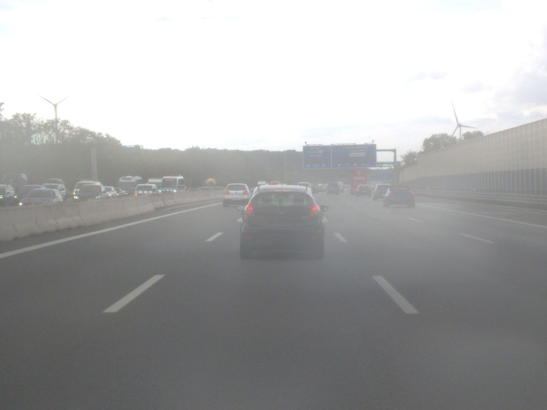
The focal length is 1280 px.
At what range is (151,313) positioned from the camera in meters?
14.6

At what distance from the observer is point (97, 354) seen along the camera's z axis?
11193mm

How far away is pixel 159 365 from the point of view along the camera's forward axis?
10507 mm

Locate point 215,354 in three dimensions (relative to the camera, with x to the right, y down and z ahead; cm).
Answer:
(-51, 130, 1121)

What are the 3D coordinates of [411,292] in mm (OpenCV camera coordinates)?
(1909, 1201, 17790)

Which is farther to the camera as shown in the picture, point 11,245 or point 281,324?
point 11,245

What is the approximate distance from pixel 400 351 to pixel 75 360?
289 centimetres

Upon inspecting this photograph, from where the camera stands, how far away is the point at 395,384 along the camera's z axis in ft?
31.4

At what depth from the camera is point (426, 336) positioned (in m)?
12.6

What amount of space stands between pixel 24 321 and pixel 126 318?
111 centimetres

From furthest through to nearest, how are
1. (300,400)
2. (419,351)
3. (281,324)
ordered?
(281,324) → (419,351) → (300,400)

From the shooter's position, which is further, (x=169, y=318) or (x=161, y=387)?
(x=169, y=318)

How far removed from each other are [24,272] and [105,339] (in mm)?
8824

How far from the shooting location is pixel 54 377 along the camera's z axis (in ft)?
32.3

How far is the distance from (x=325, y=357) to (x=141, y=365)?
1616mm

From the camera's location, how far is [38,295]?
16642 millimetres

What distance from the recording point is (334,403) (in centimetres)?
877

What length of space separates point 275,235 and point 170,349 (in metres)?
11.9

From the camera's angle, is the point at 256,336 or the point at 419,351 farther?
the point at 256,336

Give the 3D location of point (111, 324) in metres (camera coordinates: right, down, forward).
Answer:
(-1.71, 1.25, 13.59)

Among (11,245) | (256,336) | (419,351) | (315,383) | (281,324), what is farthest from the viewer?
(11,245)

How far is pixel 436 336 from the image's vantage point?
12.6m

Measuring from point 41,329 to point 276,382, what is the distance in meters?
4.01
